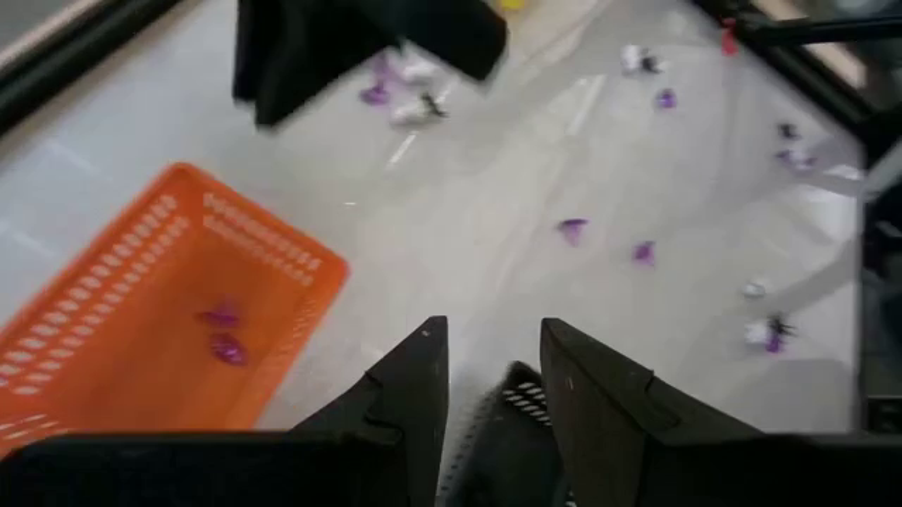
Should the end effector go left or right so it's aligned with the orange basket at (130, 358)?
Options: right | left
left
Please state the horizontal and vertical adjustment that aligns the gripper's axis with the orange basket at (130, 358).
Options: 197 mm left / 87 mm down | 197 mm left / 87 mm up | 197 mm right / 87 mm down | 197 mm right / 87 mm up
197 mm left / 87 mm down
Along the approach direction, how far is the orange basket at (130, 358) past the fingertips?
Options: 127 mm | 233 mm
127 mm
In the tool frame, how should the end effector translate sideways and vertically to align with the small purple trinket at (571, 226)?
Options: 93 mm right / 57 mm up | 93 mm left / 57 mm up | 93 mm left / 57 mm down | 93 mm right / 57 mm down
93 mm right / 57 mm down
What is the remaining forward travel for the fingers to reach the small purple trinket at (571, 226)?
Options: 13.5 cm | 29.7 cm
29.7 cm
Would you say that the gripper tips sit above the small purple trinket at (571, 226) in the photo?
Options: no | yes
no
